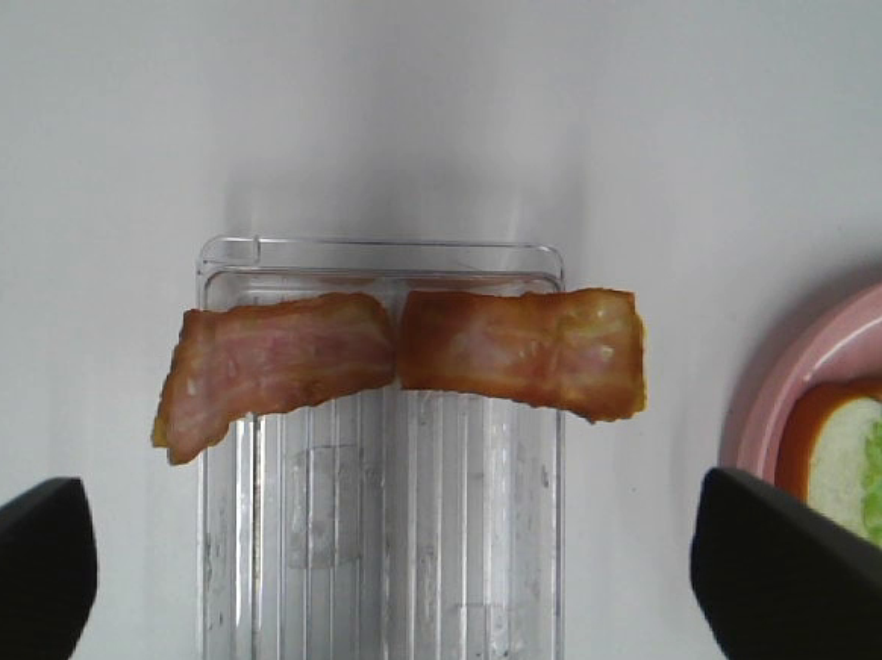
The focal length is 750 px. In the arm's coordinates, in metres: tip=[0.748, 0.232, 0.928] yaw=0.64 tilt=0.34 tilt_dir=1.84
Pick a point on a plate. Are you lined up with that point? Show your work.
Plate: at (840, 348)
Going straight down, the gripper lands at: (327, 381)
Error right in the image ≈ 0.227 m
Error up in the image ≈ 0.015 m
Image right, in the arm's axes = (cos(yaw), sin(yaw)) = (cos(0.64), sin(0.64)) = (0.802, 0.597)
Image up, in the arm's axes = (-sin(yaw), cos(yaw)) = (-0.597, 0.802)
Move = error right × image right + error up × image up = 0.227 × (0.802, 0.597) + 0.015 × (-0.597, 0.802) = (0.173, 0.148) m
Target = tip + move = (0.748, 0.232) + (0.173, 0.148) = (0.921, 0.380) m
Distance to move = √(0.173² + 0.148²) = 0.228 m
Lined up (within 0.02 m)? 0.228 ≥ 0.02, so no
